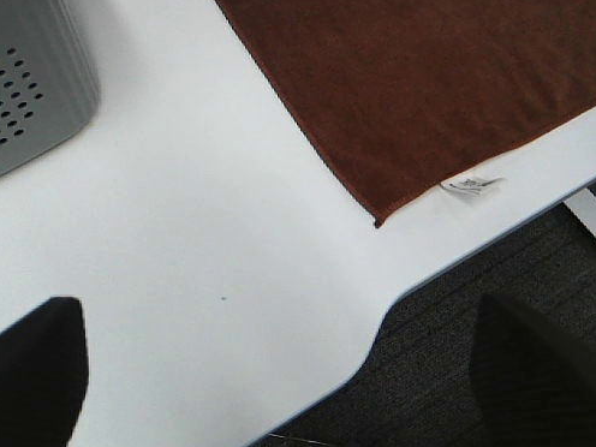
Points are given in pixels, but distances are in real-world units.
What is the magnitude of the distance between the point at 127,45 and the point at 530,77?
0.290 metres

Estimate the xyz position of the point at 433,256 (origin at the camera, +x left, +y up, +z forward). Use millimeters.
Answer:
(-82, -20, 367)

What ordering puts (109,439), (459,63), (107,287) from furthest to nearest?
(459,63) → (107,287) → (109,439)

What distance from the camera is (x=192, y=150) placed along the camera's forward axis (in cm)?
39.1

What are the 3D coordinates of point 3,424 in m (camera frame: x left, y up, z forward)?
(0.043, -0.029, 0.087)

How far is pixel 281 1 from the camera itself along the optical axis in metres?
0.445

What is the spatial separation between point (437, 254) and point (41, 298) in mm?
237

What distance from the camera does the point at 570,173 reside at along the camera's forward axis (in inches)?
15.42

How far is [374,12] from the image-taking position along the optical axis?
1.450ft

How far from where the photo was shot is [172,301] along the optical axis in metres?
0.350

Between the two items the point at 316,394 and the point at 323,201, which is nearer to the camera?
the point at 316,394

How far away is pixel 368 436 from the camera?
101.8 centimetres

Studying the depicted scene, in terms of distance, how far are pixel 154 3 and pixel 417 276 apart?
0.282 metres

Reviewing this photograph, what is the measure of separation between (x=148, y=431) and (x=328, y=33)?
0.960 ft

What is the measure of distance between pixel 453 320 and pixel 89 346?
2.844 feet

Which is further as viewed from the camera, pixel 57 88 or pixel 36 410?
pixel 57 88

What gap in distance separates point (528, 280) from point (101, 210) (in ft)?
3.128

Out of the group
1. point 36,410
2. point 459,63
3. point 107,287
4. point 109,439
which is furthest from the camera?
point 459,63

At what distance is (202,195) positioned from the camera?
37.8 cm

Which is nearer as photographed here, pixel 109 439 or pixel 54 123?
pixel 109 439

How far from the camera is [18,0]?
27.7 cm

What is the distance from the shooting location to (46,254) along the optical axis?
359 mm

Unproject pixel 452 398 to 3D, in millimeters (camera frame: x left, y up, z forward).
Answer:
(-262, -295, 1048)
